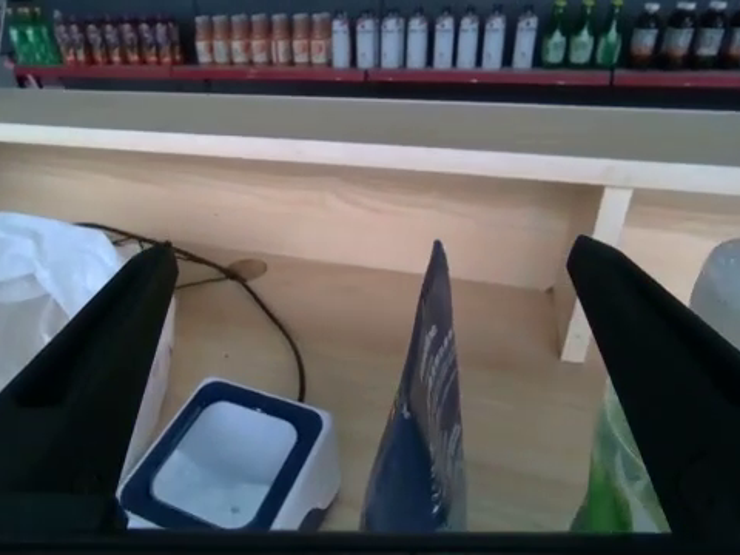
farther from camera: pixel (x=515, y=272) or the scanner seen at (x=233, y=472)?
pixel (x=515, y=272)
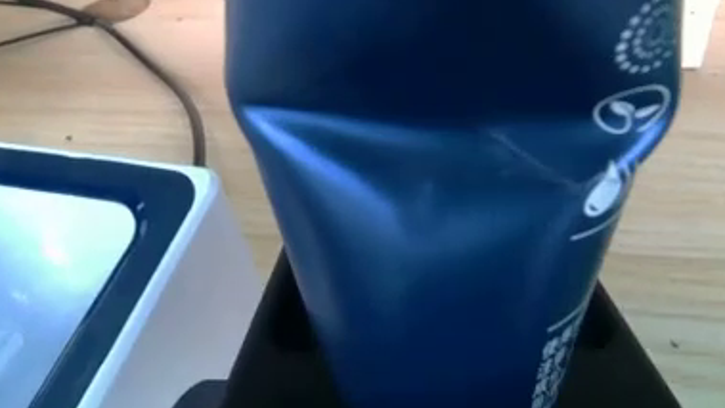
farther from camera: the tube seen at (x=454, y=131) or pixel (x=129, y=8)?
pixel (x=129, y=8)
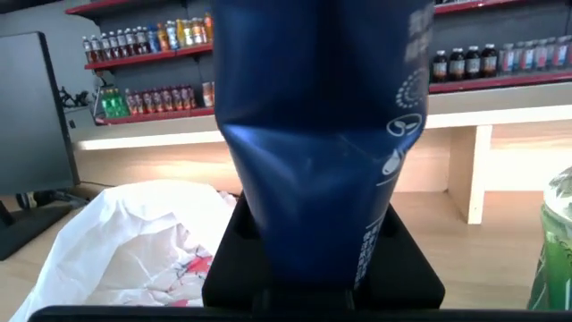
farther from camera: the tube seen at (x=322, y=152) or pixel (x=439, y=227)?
pixel (x=439, y=227)
